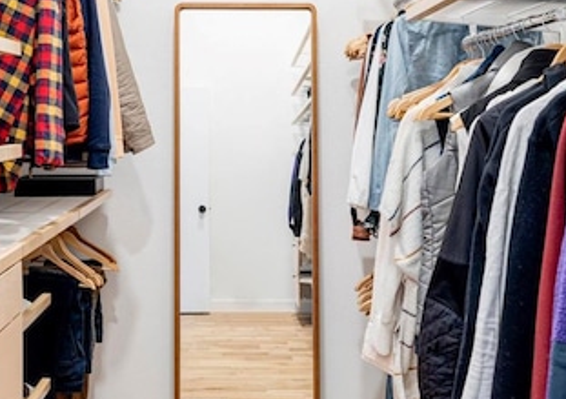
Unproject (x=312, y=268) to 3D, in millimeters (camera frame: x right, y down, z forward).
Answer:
(106, 262, 2681)

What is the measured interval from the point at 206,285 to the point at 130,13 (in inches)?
43.3

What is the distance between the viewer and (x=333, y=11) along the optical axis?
2.63 m

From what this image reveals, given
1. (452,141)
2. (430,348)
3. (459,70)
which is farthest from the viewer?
(459,70)

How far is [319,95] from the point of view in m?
2.65

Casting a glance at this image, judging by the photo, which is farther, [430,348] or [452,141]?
[452,141]

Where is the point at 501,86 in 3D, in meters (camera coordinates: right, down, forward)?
(0.44, -0.23, 1.44)

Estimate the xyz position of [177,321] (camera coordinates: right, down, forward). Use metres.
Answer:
(-0.41, 0.47, 2.65)

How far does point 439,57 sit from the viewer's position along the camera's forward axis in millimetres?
2202

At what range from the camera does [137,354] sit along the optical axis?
2.68 m

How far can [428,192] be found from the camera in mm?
1579

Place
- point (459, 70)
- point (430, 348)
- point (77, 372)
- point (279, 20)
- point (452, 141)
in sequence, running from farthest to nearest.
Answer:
1. point (279, 20)
2. point (77, 372)
3. point (459, 70)
4. point (452, 141)
5. point (430, 348)

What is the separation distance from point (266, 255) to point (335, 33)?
905mm

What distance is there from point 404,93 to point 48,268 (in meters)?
1.27

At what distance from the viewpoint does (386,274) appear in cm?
168

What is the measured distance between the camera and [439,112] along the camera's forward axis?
1.63m

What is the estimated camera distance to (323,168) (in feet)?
8.79

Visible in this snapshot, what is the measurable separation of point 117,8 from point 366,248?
4.36 feet

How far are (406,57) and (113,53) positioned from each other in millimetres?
909

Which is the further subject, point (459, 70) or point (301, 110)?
point (301, 110)

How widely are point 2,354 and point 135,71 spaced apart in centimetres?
138

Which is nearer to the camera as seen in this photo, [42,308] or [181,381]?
[42,308]

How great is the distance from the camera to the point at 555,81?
1.21 m
